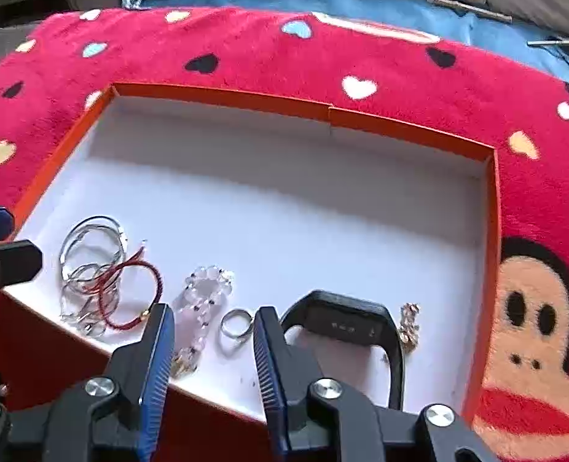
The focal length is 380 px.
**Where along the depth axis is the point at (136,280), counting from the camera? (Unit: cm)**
21.2 cm

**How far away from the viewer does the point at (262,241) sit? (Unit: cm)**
22.3 cm

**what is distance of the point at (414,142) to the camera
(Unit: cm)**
23.5 cm

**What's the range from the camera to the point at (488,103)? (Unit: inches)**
11.3 in

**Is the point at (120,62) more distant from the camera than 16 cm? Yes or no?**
yes

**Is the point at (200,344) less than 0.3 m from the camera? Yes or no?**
yes

